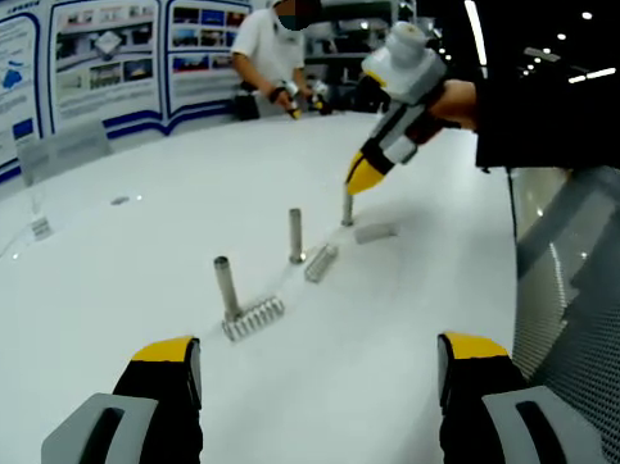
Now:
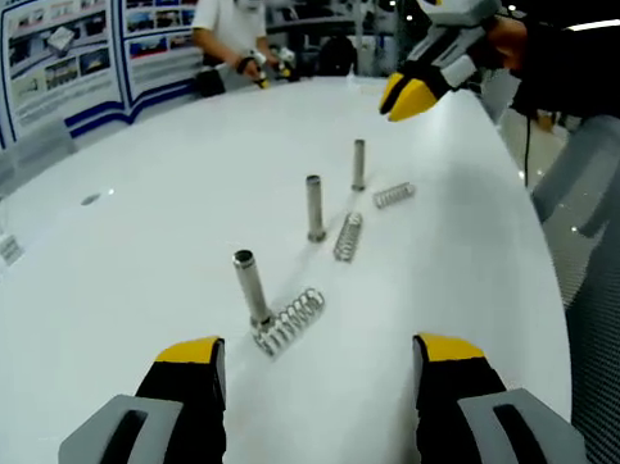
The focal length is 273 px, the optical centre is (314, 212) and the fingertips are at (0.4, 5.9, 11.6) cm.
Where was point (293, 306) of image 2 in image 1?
[258, 308]
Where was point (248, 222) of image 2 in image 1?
[245, 240]
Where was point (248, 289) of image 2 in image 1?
[224, 287]
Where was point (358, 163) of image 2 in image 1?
[345, 202]
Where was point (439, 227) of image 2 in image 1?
[412, 264]
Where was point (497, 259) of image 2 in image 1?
[464, 294]
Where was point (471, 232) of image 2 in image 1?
[443, 270]
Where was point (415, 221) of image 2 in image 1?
[389, 256]
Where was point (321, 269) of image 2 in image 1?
[292, 285]
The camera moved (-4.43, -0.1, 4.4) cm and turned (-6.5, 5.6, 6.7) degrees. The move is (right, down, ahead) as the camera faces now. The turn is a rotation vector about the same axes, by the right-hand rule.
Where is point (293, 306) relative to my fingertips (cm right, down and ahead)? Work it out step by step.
In image 1: (258, 308)
Lens distortion: small
Corrected for the turn = (258, 308) rotated by (6.5, -5.6, -6.7) degrees = (242, 283)
Parallax in x = 242 - 293 = -51 px
Pixels from centre = 242 - 314 = -72 px
Depth = (focal length × move right - pixels from centre × move ahead) / parallax = (273 × (-4.43) - (-72) × 4.4) / (-51) = (-1209.39 - (-316.8)) / (-51) = -892.59 / (-51) = 17.5 cm
Right of the camera ≈ -1.4 cm
Down from the camera ≈ 6.4 cm
Offset = (right, down, depth) - fingertips = (-1.4, 6.4, 17.5) - (0.4, 5.9, 11.6) = (-1.8, 0.5, 5.9) cm
Between the fingers? no
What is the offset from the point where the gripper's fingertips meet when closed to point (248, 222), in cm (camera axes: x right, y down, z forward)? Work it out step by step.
In image 1: (245, 240)
Lens distortion: small
Corrected for the turn = (245, 240) rotated by (6.5, -5.6, -6.7) degrees = (218, 219)
Parallax in x = 218 - 248 = -30 px
Pixels from centre = 218 - 314 = -96 px
Depth = (focal length × move right - pixels from centre × move ahead) / parallax = (273 × (-4.43) - (-96) × 4.4) / (-30) = (-1209.39 - (-422.4)) / (-30) = -786.99 / (-30) = 26.2 cm
Right of the camera = (x - centre x) × depth / focal length = (248 - 314) × 26.2 / 273 = -6.3 cm
Down from the camera = (y - centre y) × depth / focal length = (222 - 212) × 26.2 / 273 = 1.0 cm
Offset = (right, down, depth) - fingertips = (-6.3, 1.0, 26.2) - (0.4, 5.9, 11.6) = (-6.7, -4.9, 14.6) cm
Between the fingers? no
